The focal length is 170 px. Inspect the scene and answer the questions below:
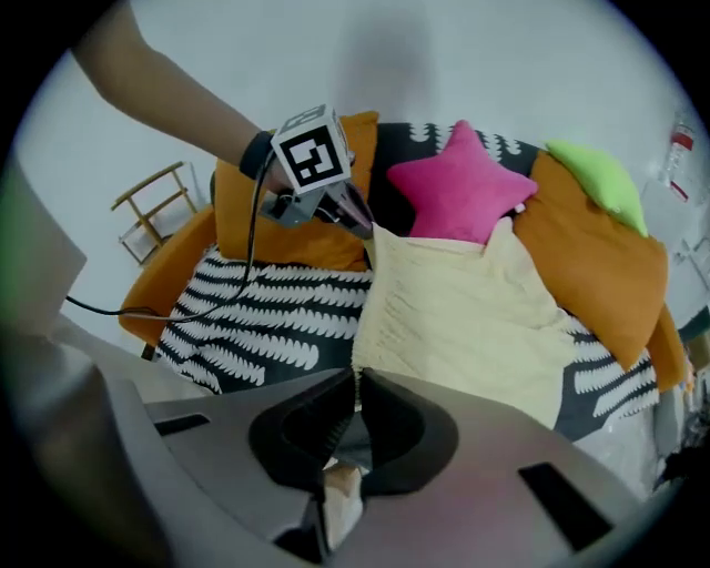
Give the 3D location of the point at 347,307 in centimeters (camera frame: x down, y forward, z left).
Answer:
(4.5, 33.2, 1.8)

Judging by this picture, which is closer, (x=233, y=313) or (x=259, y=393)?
(x=259, y=393)

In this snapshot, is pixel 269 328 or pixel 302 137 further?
pixel 269 328

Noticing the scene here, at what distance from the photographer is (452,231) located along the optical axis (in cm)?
31.5

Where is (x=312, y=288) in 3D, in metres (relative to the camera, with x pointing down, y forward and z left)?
(0.009, 0.367, 0.099)

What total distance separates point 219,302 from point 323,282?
0.297 meters

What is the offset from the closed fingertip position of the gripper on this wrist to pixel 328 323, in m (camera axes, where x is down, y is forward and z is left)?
(0.020, 0.209, 0.046)

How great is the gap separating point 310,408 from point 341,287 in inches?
12.03

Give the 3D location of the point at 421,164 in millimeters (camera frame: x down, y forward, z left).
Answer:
(-273, 322, -146)

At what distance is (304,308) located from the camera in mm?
336

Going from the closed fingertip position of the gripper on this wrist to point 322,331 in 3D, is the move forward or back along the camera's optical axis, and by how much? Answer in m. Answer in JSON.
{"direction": "forward", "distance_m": 0.200}

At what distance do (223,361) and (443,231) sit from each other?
53.6cm

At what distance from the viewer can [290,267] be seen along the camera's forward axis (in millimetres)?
421

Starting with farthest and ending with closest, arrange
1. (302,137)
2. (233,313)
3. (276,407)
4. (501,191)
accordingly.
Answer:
(233,313)
(501,191)
(302,137)
(276,407)

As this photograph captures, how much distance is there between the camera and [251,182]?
13.61 inches

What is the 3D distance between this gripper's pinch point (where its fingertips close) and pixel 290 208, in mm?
189

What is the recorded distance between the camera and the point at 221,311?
35.4 cm

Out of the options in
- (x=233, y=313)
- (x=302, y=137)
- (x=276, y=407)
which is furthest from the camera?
(x=233, y=313)

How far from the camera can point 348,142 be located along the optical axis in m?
0.309

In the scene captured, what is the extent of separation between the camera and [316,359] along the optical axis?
275 mm

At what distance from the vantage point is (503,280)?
10.86 inches

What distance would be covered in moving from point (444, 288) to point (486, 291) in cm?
9.0

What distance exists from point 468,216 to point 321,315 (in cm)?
35.4

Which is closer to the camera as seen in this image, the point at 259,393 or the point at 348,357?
the point at 259,393

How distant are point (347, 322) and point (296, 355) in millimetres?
112

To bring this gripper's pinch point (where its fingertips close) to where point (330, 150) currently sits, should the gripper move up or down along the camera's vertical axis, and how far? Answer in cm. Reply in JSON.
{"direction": "up", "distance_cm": 18.2}

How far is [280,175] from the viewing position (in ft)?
0.546
